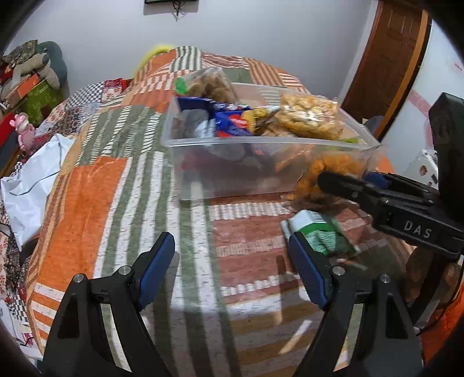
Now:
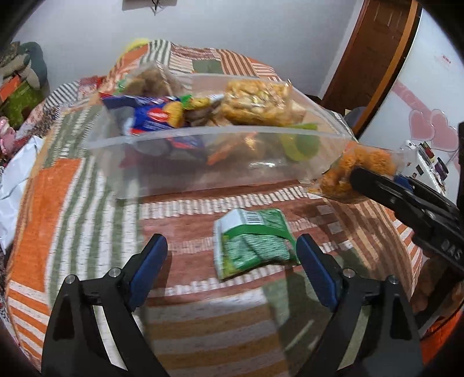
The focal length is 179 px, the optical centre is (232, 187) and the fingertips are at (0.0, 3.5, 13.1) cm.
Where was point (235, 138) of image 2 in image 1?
[296, 148]
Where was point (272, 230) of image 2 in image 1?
[333, 228]
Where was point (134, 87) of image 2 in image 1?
[195, 90]
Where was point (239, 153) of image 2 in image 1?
[298, 162]
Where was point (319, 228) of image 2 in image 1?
[361, 228]
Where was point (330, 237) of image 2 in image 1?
[369, 236]
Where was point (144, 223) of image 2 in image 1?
[215, 224]
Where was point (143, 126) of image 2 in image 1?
[228, 130]
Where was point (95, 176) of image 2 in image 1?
[148, 177]
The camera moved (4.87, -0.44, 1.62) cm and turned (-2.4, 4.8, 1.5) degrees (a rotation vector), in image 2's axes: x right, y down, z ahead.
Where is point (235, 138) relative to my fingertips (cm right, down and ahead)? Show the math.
Match in image 1: (296, 148)
Lens distortion: too large to triangulate
Estimated depth ≈ 13.0 cm
Right of the camera = (x - centre x) · depth / focal length = (235 - 232) · 13.0 / 179 = 0.2 cm
Down from the camera = (y - centre y) · depth / focal length = (138 - 187) · 13.0 / 179 = -3.6 cm
Offset = (right, down, depth) - fingertips = (0.2, -3.6, 13.0) - (0.0, 3.5, 13.1) = (0.2, -7.1, -0.1) cm
Would the fingertips close on that exact spot? no
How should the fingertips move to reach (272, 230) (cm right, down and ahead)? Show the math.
Match in image 1: (333, 228)
Lens distortion: too large to triangulate
Estimated depth ≈ 13.0 cm
Right of the camera ≈ 3.0 cm
Down from the camera ≈ 3.3 cm
Offset = (right, down, depth) - fingertips = (3.0, 3.3, 13.0) - (0.0, 3.5, 13.1) = (3.0, -0.2, -0.1) cm
Would the fingertips close on that exact spot? maybe
